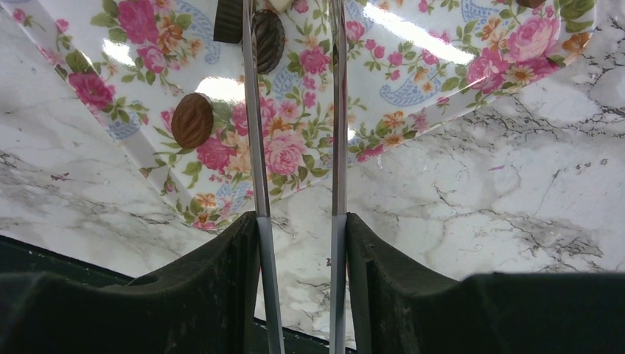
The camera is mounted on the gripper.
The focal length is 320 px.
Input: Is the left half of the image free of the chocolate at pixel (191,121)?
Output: No
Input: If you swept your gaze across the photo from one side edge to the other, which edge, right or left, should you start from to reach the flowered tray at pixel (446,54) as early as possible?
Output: Right
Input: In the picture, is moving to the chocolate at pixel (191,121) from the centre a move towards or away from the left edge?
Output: Towards
